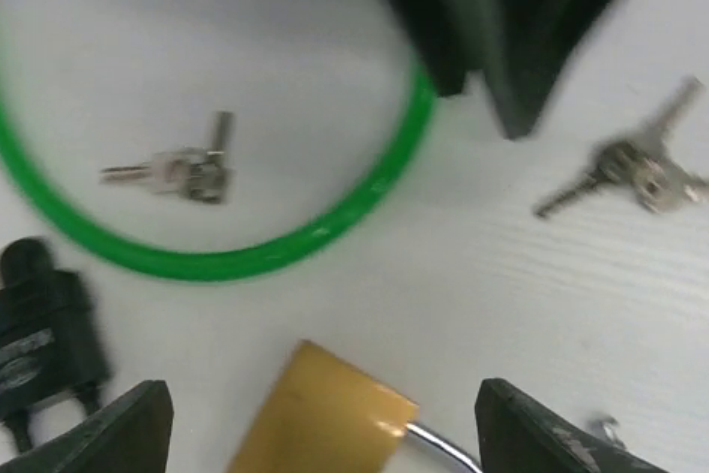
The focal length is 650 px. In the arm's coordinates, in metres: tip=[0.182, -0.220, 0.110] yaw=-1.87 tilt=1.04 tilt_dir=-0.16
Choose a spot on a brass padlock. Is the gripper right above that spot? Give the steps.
Brass padlock: pixel (334, 422)
Where the gripper would land: (384, 397)
Error right in the picture ≈ -0.018 m
Error up in the picture ≈ -0.010 m
Picture right, in the arm's axes = (cos(yaw), sin(yaw)) = (cos(-1.87), sin(-1.87)) = (-0.295, -0.956)
Picture up, in the arm's axes = (-sin(yaw), cos(yaw)) = (0.956, -0.295)
Move = error right × picture right + error up × picture up = -0.018 × (-0.295, -0.956) + (-0.010) × (0.956, -0.295) = (-0.004, 0.020) m
Target = tip + move = (0.182, -0.220) + (-0.004, 0.020) = (0.178, -0.200) m
Distance to move = √((-0.004)² + 0.020²) = 0.02040 m
Lined up (within 0.02 m)? 0.02040 ≥ 0.02, so no
